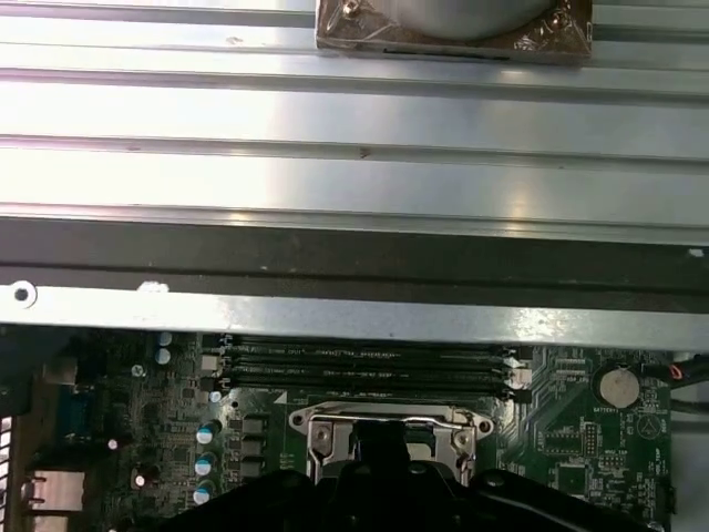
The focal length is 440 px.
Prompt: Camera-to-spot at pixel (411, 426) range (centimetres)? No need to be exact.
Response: 22

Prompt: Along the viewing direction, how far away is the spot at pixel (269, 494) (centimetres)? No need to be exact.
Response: 10

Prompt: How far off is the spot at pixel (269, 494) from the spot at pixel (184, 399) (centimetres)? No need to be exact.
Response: 14

